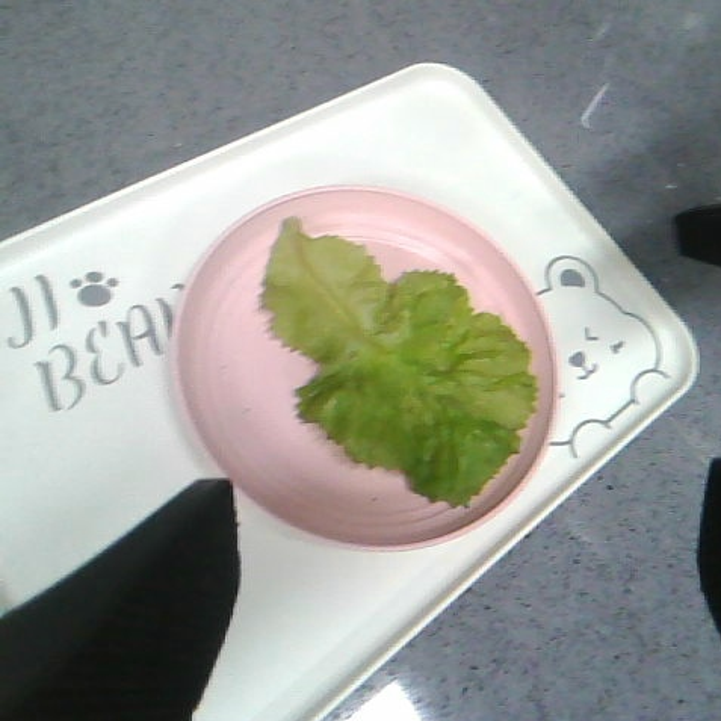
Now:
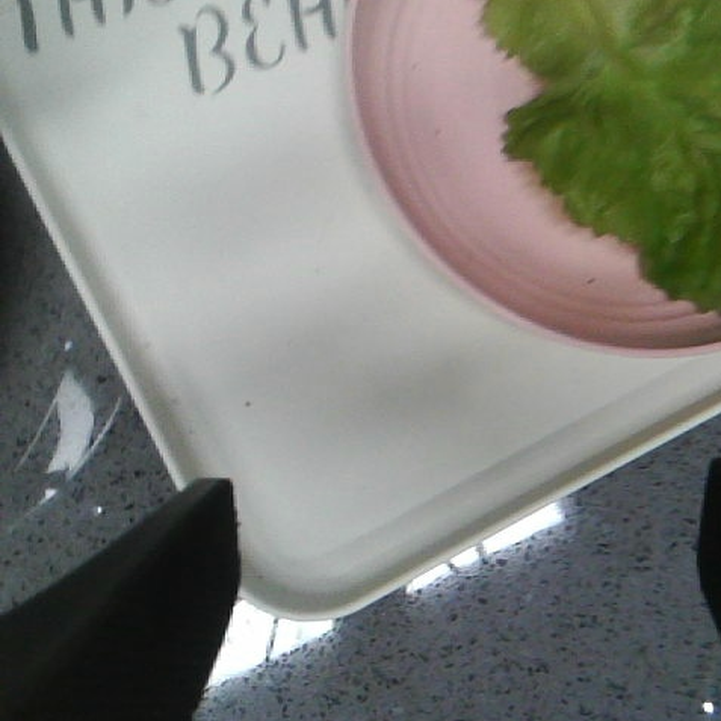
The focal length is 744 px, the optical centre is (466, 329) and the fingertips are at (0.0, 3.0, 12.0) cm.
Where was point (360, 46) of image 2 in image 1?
[183, 357]
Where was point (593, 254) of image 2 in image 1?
[371, 480]
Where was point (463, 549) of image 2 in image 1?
out of view
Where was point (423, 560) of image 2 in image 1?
out of view
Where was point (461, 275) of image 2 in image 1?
[276, 514]
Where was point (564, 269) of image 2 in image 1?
[353, 495]
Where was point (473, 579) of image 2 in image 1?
out of view
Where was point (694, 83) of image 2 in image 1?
[421, 351]
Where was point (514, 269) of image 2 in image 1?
[316, 502]
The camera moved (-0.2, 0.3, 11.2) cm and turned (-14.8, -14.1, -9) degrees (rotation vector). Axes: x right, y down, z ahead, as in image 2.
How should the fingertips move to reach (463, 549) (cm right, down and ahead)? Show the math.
Same point in image 1: out of view, so can't triangulate
Depth by eye ≈ 24.6 cm
Right of the camera = (x − centre x) × depth ÷ focal length = (463 − 466) × 24.6 ÷ 744 = -0.1 cm
Down from the camera = (y − centre y) × depth ÷ focal length = (549 − 329) × 24.6 ÷ 744 = 7.3 cm
From the fingertips = (right, down, depth) − fingertips = (-0.1, 7.3, 24.6) − (0.0, 3.0, 12.0) = (-0.1, 4.3, 12.6) cm
Is that point where the fingertips would close? no
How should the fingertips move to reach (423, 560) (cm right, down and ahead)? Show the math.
Same point in image 1: out of view, so can't triangulate
Depth by eye ≈ 24.5 cm
Right of the camera = (x − centre x) × depth ÷ focal length = (423 − 466) × 24.5 ÷ 744 = -1.4 cm
Down from the camera = (y − centre y) × depth ÷ focal length = (560 − 329) × 24.5 ÷ 744 = 7.6 cm
From the fingertips = (right, down, depth) − fingertips = (-1.4, 7.6, 24.5) − (0.0, 3.0, 12.0) = (-1.4, 4.6, 12.5) cm
Is that point where the fingertips would close? no
